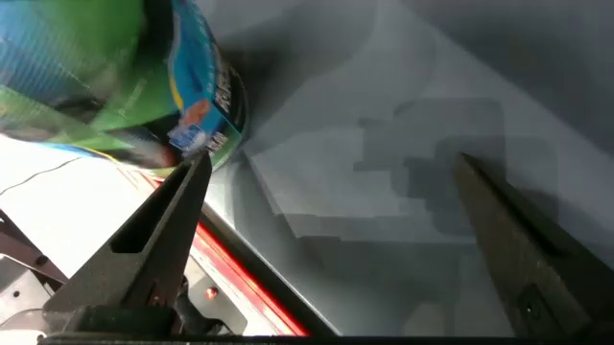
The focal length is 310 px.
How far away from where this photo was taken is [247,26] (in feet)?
0.515

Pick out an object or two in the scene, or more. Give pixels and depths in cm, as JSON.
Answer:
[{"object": "can", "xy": [114, 78], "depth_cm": 7.1}]

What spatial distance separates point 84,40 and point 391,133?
11.5cm

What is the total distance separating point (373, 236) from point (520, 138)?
0.254 feet

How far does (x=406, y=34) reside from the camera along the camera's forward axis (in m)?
0.149

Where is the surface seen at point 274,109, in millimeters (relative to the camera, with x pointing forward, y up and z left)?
(148, 30, 14)

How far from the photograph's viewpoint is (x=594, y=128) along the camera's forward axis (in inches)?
5.36

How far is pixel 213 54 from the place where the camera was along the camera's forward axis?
0.107 m

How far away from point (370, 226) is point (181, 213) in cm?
7.8

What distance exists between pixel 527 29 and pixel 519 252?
117mm

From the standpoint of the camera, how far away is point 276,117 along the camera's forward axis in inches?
5.81

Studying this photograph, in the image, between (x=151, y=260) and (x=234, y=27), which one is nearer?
(x=151, y=260)

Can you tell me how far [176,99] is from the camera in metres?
0.092

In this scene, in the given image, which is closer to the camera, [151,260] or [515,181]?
[151,260]

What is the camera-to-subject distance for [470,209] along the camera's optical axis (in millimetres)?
110

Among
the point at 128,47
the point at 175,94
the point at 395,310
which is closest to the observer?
the point at 128,47

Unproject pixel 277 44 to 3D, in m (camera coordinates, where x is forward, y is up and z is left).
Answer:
(0.154, 0.063, 0.014)

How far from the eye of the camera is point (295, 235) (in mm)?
138
